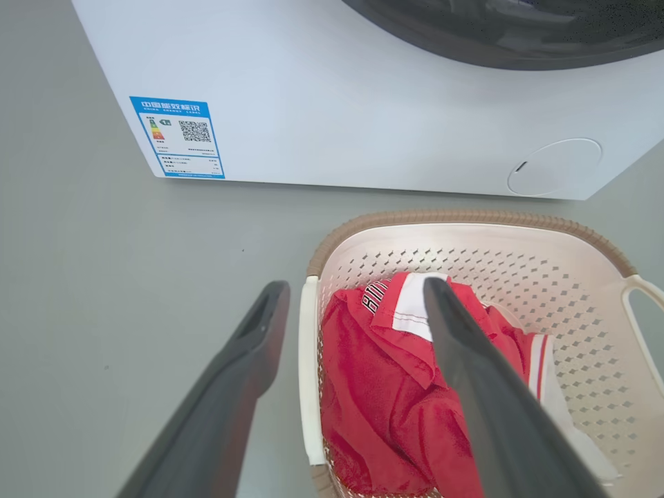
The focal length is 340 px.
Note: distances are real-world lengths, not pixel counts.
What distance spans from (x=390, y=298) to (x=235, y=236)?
209 mm

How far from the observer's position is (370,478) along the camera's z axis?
285 millimetres

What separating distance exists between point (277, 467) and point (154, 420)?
0.399ft

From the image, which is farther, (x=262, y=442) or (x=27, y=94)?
(x=27, y=94)

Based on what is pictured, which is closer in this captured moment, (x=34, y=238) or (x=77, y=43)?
(x=34, y=238)

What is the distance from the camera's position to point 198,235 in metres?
0.41

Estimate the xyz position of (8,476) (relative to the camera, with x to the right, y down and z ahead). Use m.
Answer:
(-0.272, 0.191, 0.283)

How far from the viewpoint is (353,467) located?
0.29 metres

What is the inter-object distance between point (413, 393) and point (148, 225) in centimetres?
34.5

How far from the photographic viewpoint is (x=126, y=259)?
38.8 centimetres

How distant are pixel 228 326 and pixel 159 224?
14.9 cm

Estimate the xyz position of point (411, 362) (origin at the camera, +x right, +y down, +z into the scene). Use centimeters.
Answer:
(7.1, 10.2, 29.5)

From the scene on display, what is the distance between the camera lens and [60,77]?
1.588 feet

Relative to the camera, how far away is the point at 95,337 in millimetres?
347

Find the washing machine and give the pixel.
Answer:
[370, 104]

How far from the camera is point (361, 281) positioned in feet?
1.14

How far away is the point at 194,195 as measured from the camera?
0.44 metres
